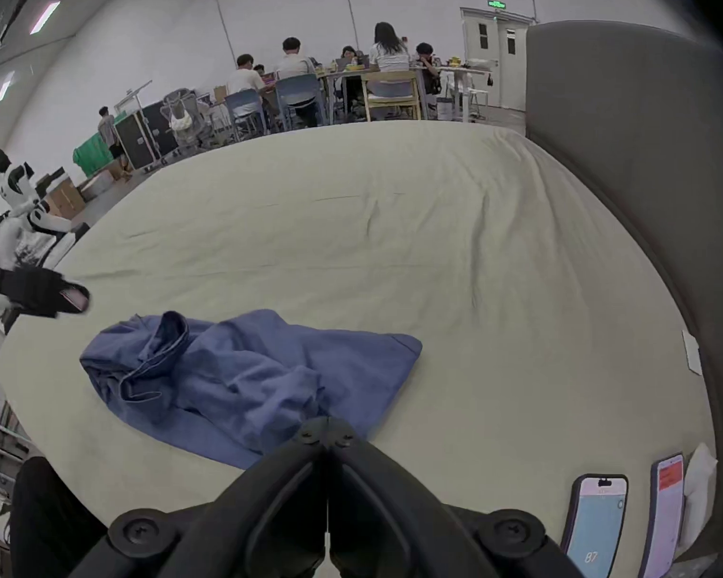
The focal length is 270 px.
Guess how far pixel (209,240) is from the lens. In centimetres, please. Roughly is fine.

Looks like 50 cm.

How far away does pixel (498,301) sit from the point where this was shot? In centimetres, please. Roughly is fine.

Estimated at 33 cm.

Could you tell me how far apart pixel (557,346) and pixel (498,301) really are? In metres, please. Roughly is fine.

Around 0.10 m.

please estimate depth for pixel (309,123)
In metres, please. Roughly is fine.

I'd estimate 3.23 m.

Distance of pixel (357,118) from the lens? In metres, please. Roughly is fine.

Roughly 3.55 m.

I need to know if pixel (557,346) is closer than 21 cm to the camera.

Nope.

